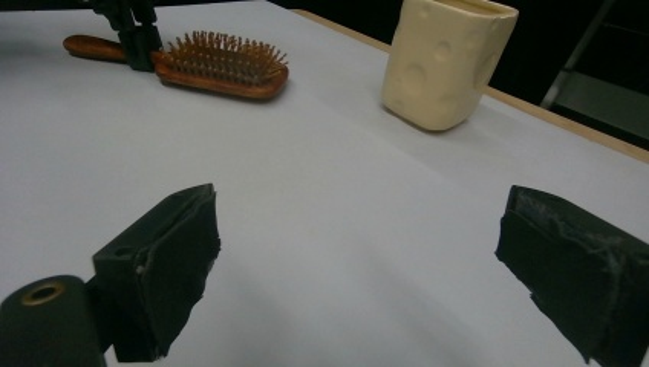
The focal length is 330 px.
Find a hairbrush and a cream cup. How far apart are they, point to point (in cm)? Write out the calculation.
Hairbrush: pixel (218, 64), depth ≈ 32.8 cm
Cream cup: pixel (444, 61), depth ≈ 28.0 cm
Difference in the image plane ≈ 20.7 cm
Depth difference = 32.8 - 28.0 = 4.8 cm
Total distance = √(difference in the image plane² + depth difference²) = √(20.7² + 4.8²) = 21.2 cm
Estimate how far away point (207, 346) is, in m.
0.149
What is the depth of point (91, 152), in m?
0.240
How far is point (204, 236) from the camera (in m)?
0.083
